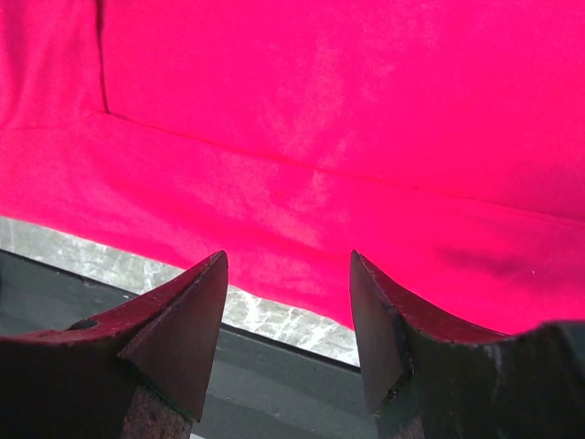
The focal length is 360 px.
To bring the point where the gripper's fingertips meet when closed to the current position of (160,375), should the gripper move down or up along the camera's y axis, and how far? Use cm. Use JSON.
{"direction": "down", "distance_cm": 1.7}

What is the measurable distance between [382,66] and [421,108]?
32 millimetres

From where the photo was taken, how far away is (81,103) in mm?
258

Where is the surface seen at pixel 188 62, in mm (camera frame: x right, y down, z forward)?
(-71, -99, 229)

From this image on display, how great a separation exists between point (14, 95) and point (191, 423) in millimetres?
296

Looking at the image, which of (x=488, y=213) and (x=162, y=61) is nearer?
(x=488, y=213)

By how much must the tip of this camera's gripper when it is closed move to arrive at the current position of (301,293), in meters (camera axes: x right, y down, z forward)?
(0.006, 0.033, 0.094)

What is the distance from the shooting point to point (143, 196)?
265 mm

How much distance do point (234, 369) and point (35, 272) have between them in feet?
0.68

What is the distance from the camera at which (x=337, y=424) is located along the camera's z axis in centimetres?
26.9

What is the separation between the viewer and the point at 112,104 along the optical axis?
0.25 metres

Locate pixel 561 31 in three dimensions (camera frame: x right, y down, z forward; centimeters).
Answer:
(12.6, -8.9, 17.1)

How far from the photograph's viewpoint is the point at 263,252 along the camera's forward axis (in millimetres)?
246

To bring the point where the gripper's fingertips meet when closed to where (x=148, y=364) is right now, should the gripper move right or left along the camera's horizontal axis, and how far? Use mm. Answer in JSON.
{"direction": "left", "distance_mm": 26}

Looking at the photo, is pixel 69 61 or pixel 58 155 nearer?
pixel 69 61

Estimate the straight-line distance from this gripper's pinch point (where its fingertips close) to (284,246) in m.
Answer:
0.09

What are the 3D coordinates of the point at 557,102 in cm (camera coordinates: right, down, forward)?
(12.9, -5.8, 17.8)

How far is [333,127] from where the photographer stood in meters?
0.21

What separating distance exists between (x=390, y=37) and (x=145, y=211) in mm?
203

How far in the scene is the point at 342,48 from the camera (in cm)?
20.1

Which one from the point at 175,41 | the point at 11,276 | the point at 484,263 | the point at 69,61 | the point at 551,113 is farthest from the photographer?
the point at 11,276

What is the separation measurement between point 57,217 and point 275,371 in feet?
0.72

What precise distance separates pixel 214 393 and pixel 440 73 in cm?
28.9

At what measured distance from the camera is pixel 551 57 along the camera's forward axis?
174mm

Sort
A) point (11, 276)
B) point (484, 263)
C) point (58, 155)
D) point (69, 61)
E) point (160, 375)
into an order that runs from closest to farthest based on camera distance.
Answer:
point (160, 375) → point (484, 263) → point (69, 61) → point (58, 155) → point (11, 276)

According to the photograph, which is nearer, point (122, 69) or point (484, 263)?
point (484, 263)

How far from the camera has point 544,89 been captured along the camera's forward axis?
178 millimetres
